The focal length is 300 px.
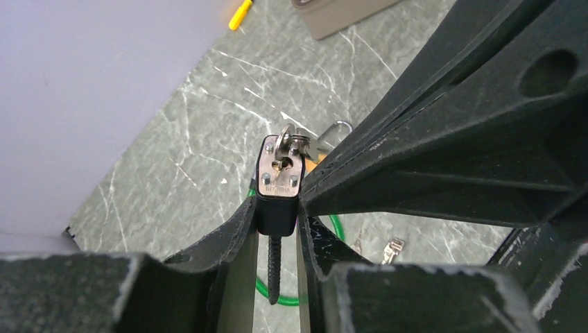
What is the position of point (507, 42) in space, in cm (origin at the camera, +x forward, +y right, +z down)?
(6.9, 5.0, -2.9)

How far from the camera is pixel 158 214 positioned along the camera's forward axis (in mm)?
626

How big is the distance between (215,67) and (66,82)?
0.290 meters

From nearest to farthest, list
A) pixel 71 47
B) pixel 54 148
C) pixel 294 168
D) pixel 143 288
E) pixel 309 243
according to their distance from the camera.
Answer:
pixel 143 288 → pixel 309 243 → pixel 294 168 → pixel 71 47 → pixel 54 148

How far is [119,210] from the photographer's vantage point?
66.2 cm

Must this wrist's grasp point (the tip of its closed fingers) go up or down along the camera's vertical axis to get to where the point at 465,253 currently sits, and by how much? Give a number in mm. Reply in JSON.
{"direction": "down", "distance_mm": 108}

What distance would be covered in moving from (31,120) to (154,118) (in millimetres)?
227

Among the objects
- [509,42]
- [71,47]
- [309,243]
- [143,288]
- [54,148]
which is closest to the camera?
[143,288]

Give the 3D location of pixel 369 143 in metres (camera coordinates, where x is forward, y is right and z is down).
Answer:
(0.092, 0.024, -0.008)

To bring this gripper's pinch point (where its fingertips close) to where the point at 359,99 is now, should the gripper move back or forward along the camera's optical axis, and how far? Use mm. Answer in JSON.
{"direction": "forward", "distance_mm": 411}

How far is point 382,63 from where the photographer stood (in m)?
0.566

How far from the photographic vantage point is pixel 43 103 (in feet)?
1.764

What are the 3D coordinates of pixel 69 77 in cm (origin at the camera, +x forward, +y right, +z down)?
(54.5, -41.2, -16.8)

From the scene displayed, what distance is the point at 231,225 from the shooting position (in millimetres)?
103

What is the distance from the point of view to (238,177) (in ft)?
1.943

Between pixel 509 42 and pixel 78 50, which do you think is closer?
pixel 509 42

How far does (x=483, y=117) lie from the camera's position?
66 mm

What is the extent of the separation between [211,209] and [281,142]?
0.508 meters

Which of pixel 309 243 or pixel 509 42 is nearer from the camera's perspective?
pixel 509 42

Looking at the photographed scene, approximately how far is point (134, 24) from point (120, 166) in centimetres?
31.7

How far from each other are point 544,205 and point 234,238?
0.098 m

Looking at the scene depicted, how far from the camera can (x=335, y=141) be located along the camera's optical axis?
1.804ft

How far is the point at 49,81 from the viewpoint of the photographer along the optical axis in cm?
52.7

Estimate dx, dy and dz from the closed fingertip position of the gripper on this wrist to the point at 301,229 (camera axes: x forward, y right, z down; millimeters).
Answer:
(-48, 9, 3)

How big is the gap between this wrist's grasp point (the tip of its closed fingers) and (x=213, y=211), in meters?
0.469

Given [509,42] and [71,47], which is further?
[71,47]

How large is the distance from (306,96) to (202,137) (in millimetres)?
241
